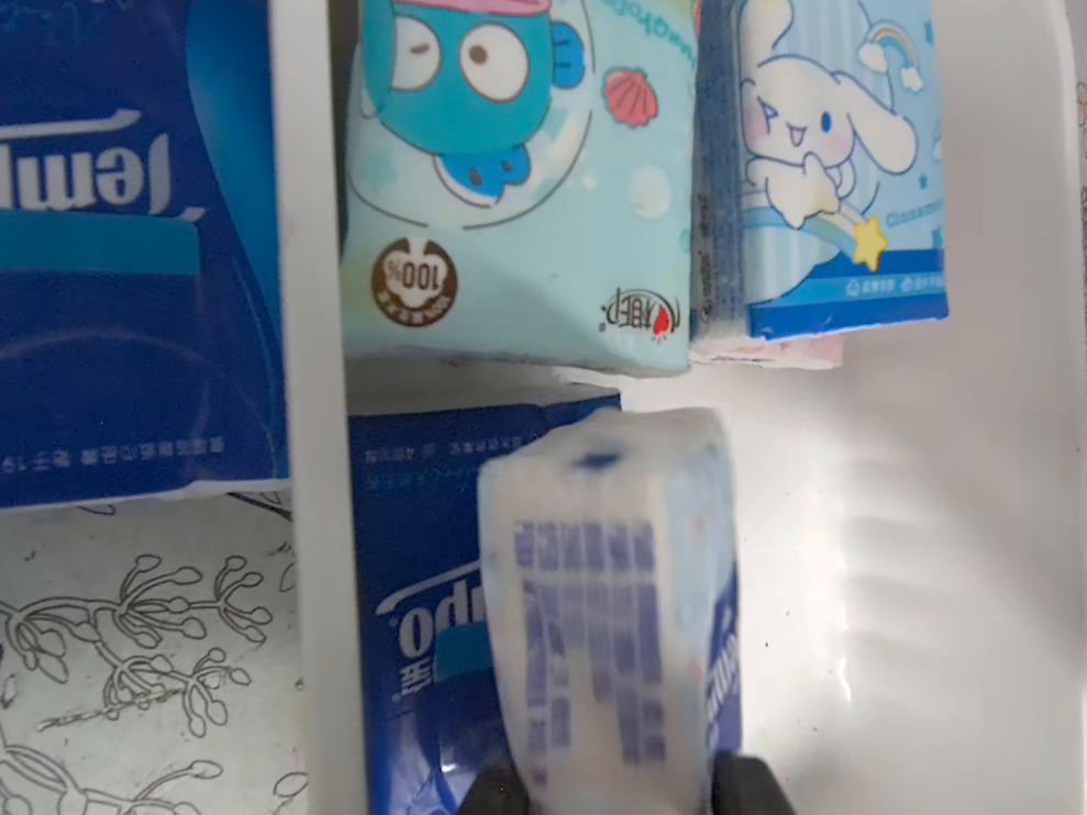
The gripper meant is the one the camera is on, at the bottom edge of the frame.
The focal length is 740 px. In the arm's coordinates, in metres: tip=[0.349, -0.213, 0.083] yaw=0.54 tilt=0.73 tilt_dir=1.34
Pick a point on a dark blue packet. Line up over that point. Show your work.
Dark blue packet: pixel (423, 599)
Spot straight below the gripper: (611, 792)
Error right in the picture ≈ -0.012 m
Error up in the picture ≈ 0.017 m
Picture right, in the arm's axes = (cos(yaw), sin(yaw)) = (cos(0.54), sin(0.54)) = (0.858, 0.514)
Picture up, in the arm's axes = (-sin(yaw), cos(yaw)) = (-0.514, 0.858)
Move = error right × picture right + error up × picture up = -0.012 × (0.858, 0.514) + 0.017 × (-0.514, 0.858) = (-0.019, 0.008) m
New position = tip + move = (0.349, -0.213) + (-0.019, 0.008) = (0.330, -0.205) m
Length of the move = √((-0.019)² + 0.008²) = 0.021 m
Lined up before the move (within 0.02 m)? 0.021 ≥ 0.02, so no
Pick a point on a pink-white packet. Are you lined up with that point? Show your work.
Pink-white packet: pixel (618, 599)
Spot straight below the gripper: (611, 792)
Error right in the picture ≈ -0.009 m
Error up in the picture ≈ 0.028 m
Picture right, in the arm's axes = (cos(yaw), sin(yaw)) = (cos(0.54), sin(0.54)) = (0.858, 0.514)
Picture up, in the arm's axes = (-sin(yaw), cos(yaw)) = (-0.514, 0.858)
Move = error right × picture right + error up × picture up = -0.009 × (0.858, 0.514) + 0.028 × (-0.514, 0.858) = (-0.022, 0.019) m
New position = tip + move = (0.349, -0.213) + (-0.022, 0.019) = (0.327, -0.194) m
Length of the move = √((-0.022)² + 0.019²) = 0.029 m
Lined up (within 0.02 m)? 0.029 ≥ 0.02, so no
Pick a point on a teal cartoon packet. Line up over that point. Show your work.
Teal cartoon packet: pixel (513, 87)
Spot straight below the gripper: (611, 792)
Error right in the picture ≈ -0.009 m
Error up in the picture ≈ 0.087 m
Picture right, in the arm's axes = (cos(yaw), sin(yaw)) = (cos(0.54), sin(0.54)) = (0.858, 0.514)
Picture up, in the arm's axes = (-sin(yaw), cos(yaw)) = (-0.514, 0.858)
Move = error right × picture right + error up × picture up = -0.009 × (0.858, 0.514) + 0.087 × (-0.514, 0.858) = (-0.052, 0.070) m
New position = tip + move = (0.349, -0.213) + (-0.052, 0.070) = (0.297, -0.143) m
Length of the move = √((-0.052)² + 0.070²) = 0.087 m
Lined up before the move (within 0.02 m)? 0.087 ≥ 0.02, so no
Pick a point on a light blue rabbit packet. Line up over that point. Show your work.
Light blue rabbit packet: pixel (821, 109)
Spot straight below the gripper: (611, 792)
Error right in the picture ≈ 0.048 m
Error up in the picture ≈ 0.094 m
Picture right, in the arm's axes = (cos(yaw), sin(yaw)) = (cos(0.54), sin(0.54)) = (0.858, 0.514)
Picture up, in the arm's axes = (-sin(yaw), cos(yaw)) = (-0.514, 0.858)
Move = error right × picture right + error up × picture up = 0.048 × (0.858, 0.514) + 0.094 × (-0.514, 0.858) = (-0.007, 0.105) m
New position = tip + move = (0.349, -0.213) + (-0.007, 0.105) = (0.342, -0.108) m
Length of the move = √((-0.007)² + 0.105²) = 0.105 m
Lined up before the move (within 0.02 m)? 0.105 ≥ 0.02, so no
